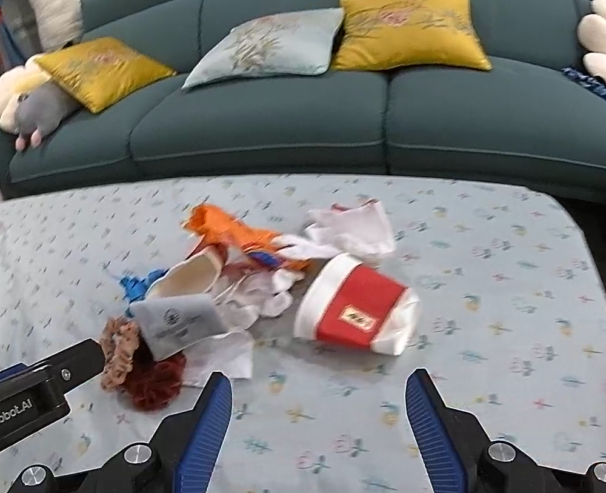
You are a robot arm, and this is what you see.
**Which lies at a shorter distance from the camera: the point at column 37, row 273 or the point at column 299, row 450?**
The point at column 299, row 450.

**Give the depth of the point at column 273, row 230 relative to the camera.**
439 millimeters.

**Report the depth value at the point at column 203, row 87.**
993 millimeters.

**Would you say the point at column 361, row 361 lies more than 100 millimeters from where the camera is?**
Yes.

**Tell me how far into the scene the point at column 417, row 221 sits, measured from the camera.**
413 millimeters.

**is the point at column 234, row 372 closer than 130 millimeters to the camera**
No.

